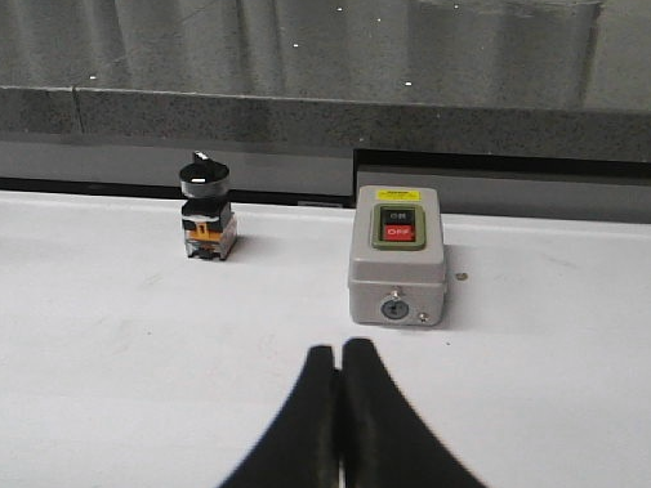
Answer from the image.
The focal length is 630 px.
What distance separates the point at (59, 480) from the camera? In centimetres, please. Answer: The range from the camera to the point at (59, 480) is 30.4 centimeters.
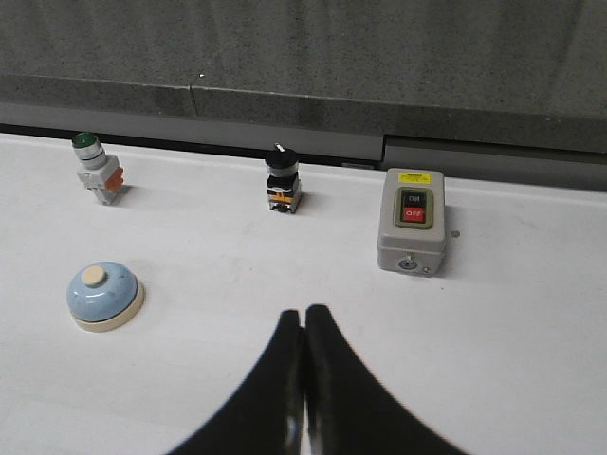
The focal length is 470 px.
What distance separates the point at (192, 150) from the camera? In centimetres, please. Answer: The range from the camera to the point at (192, 150) is 61.1 centimeters.
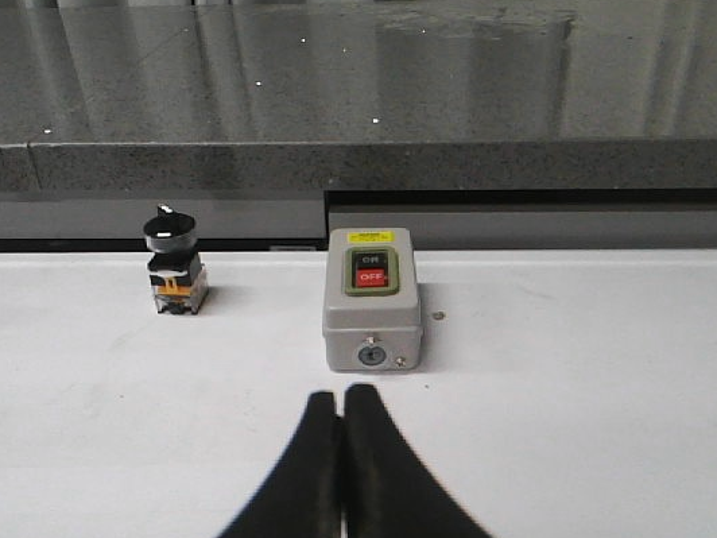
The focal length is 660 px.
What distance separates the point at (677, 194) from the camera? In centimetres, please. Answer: The range from the camera to the point at (677, 194) is 52.0 centimeters.
